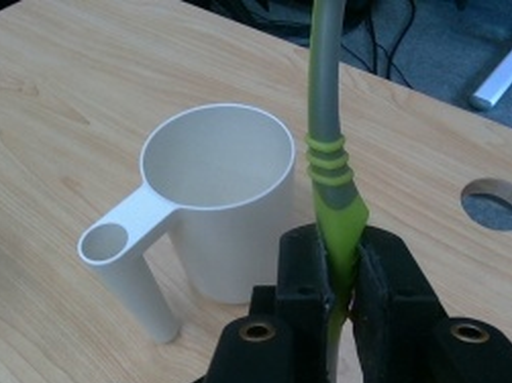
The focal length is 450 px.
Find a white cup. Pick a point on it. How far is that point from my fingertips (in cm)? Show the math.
Where the fingertips would meet: pixel (328, 270), depth ≈ 11.2 cm
White cup: pixel (213, 196), depth ≈ 27.3 cm
Forward = object depth - fingertip depth = 27.3 - 11.2 = 16.1 cm
Right of the fingertips ≈ -5.8 cm
Down from the fingertips ≈ -3.6 cm
Distance = sqrt(forward^2 + right^2 + down^2) = sqrt(16.1^2 + (-5.8)^2 + (-3.6)^2) = 17.5 cm
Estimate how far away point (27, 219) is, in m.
0.320
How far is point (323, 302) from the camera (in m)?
0.078
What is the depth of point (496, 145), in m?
0.352
